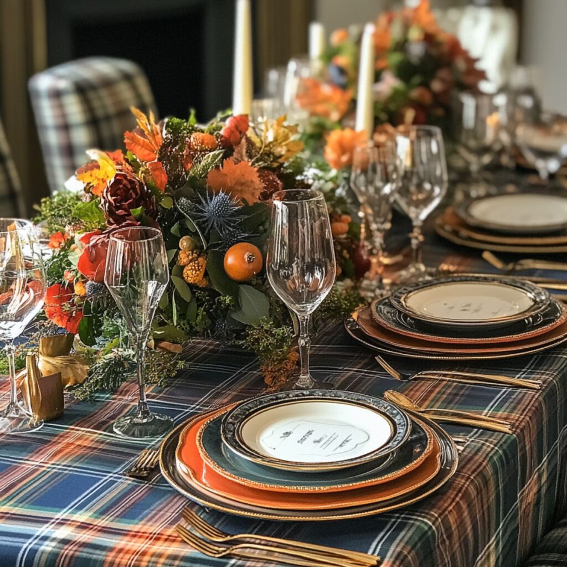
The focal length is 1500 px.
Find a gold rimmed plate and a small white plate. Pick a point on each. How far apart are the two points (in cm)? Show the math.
Gold rimmed plate: at (309, 479), depth ~ 154.2 cm
Small white plate: at (315, 432), depth ~ 165.7 cm
Difference across the image ~ 3.9 cm
Depth difference = 165.7 - 154.2 = 11.5 cm
Total distance = sqrt(difference across the image**2 + depth difference**2) = sqrt(3.9**2 + 11.5**2) = 12.1 cm
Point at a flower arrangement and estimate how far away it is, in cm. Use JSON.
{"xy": [196, 238], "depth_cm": 188.3}
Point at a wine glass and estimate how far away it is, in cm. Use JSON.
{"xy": [138, 309], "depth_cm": 168.9}
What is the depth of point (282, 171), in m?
2.068
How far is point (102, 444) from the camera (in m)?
1.694
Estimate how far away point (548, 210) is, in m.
2.665
